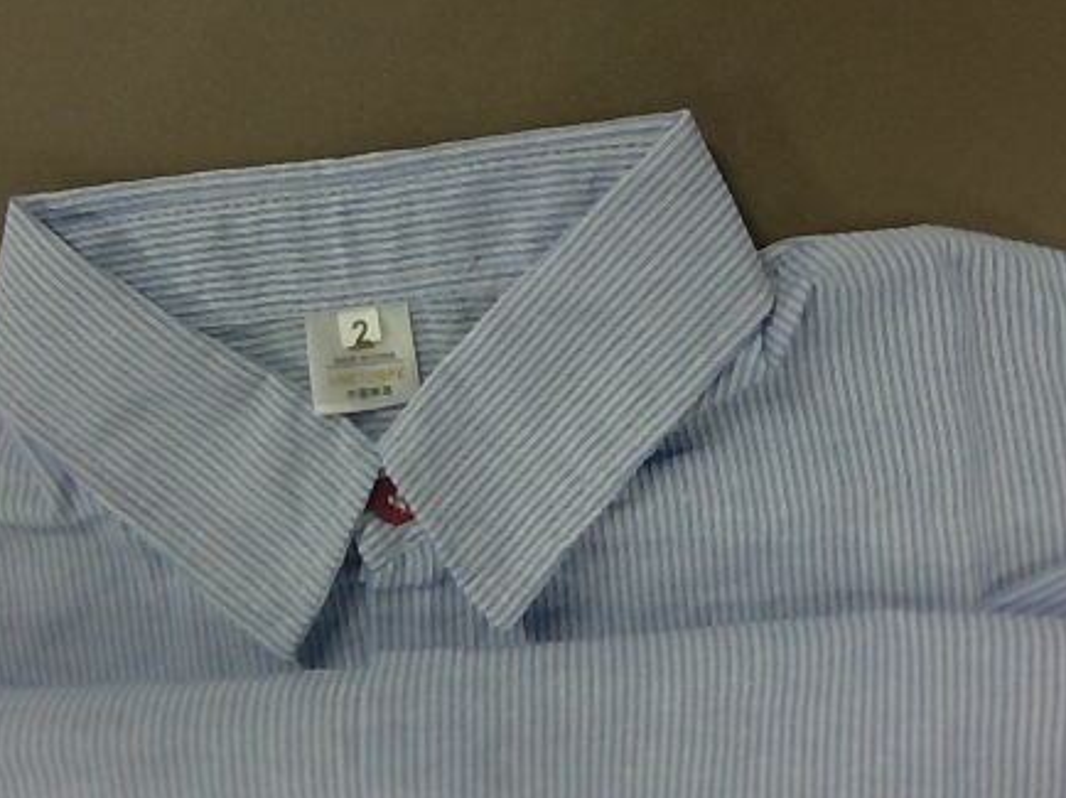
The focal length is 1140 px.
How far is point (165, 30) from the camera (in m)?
0.277
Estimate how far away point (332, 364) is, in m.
0.271
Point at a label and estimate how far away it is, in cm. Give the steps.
Pixel: (359, 344)
Edge pixels: (310, 365), (414, 351)
Size in pixels = sqrt((414 - 310)**2 + (365 - 351)**2) = 105 px
Real size ~ 2.5 cm
Depth = focal length * real size / size in pixels = 1140 * 2.5 / 105 = 27.1 cm
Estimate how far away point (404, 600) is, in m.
0.268
